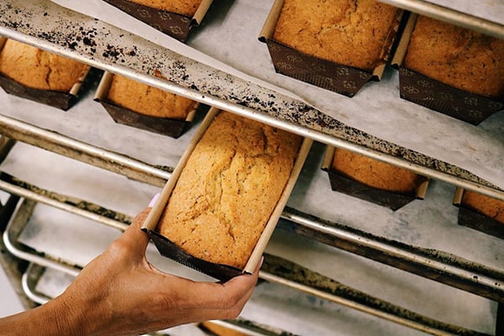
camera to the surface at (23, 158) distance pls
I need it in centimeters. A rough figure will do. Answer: 73 centimeters.
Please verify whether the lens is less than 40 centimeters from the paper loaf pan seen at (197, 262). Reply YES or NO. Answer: NO.
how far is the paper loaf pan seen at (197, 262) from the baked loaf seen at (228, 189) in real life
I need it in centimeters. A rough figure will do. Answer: 6 centimeters.
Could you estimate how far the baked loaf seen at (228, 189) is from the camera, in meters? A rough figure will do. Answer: 0.56 meters.
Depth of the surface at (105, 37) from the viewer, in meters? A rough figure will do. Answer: 0.52 meters.
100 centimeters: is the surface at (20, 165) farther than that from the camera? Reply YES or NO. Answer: NO.
